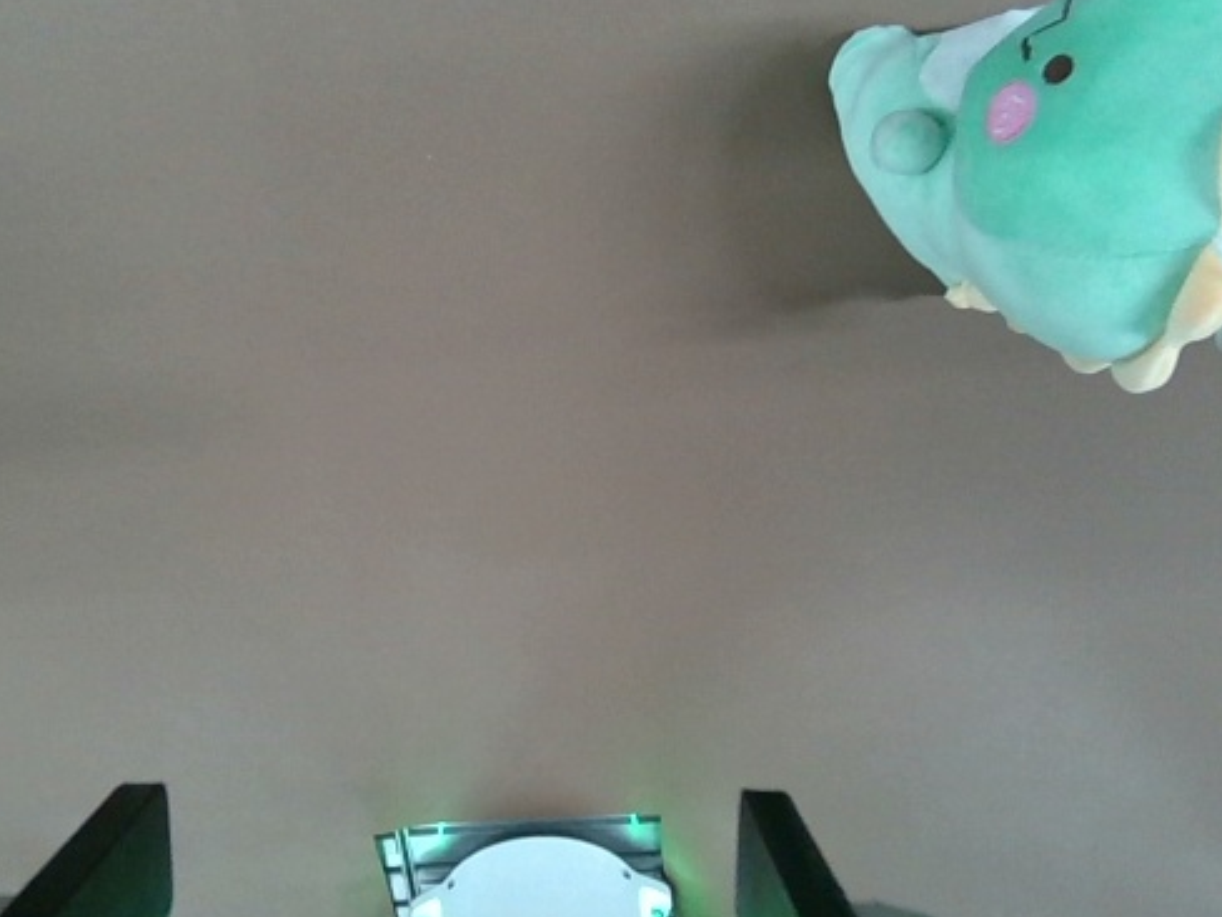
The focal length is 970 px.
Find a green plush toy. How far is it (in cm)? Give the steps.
Location: (1098, 161)
Endpoints: (1058, 0), (1171, 375)
Size in pixels = √((1171 - 1058)² + (375 - 0)²) = 392 px
Real size ≈ 12.1 cm
Depth = focal length × real size / size in pixels = 970 × 12.1 / 392 = 29.9 cm
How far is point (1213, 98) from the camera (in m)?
0.260
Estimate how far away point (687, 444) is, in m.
0.517
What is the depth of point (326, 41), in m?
0.412
